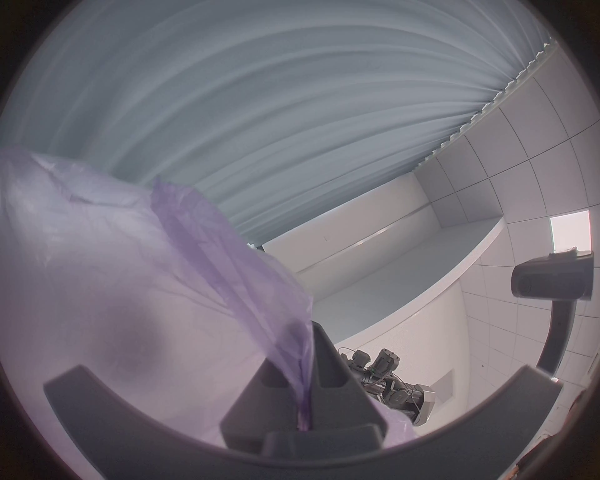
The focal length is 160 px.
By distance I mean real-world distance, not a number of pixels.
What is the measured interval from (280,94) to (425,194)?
2.76 meters

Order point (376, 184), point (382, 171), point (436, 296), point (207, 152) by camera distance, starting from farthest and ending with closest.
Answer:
1. point (376, 184)
2. point (382, 171)
3. point (436, 296)
4. point (207, 152)

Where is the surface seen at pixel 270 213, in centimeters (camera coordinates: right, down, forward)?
(-23.0, -21.1, 124.0)

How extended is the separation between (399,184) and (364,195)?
2.057 ft

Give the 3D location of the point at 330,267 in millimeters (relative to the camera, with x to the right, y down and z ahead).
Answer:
(424, 362, 2200)

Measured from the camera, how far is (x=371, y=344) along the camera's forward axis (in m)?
1.07

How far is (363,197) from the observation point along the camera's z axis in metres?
2.18

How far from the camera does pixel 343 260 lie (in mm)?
2194

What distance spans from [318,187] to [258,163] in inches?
24.19

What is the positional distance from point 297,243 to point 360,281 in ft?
3.34

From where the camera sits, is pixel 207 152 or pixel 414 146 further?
pixel 414 146

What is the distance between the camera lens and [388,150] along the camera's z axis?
1055mm

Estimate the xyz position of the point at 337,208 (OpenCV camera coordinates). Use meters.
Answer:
(0.522, -0.455, 2.191)

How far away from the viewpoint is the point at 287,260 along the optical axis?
2.20 meters

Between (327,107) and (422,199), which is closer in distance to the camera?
(327,107)

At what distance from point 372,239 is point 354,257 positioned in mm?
372

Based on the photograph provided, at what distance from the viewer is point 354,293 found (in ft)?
6.10

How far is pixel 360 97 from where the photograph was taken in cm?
46.3

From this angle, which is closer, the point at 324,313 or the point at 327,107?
the point at 327,107

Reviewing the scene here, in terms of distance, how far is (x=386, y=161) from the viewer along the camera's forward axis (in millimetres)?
1258

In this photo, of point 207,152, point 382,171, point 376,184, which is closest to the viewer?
point 207,152

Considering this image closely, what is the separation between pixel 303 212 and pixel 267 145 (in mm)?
1104

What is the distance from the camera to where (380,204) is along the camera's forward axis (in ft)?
7.12
